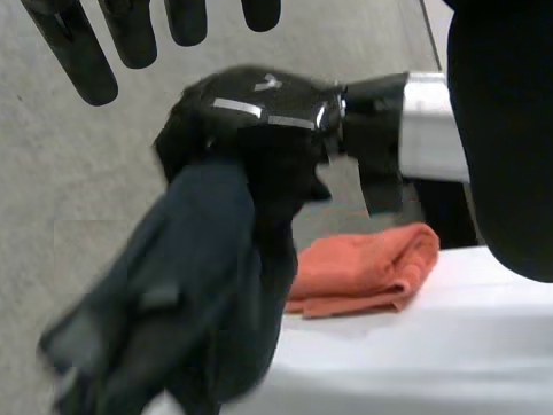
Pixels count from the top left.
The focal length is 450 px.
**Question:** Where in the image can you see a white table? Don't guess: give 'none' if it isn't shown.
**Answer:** (457,386)

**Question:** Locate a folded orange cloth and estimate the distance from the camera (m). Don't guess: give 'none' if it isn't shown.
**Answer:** (365,264), 0.604 m

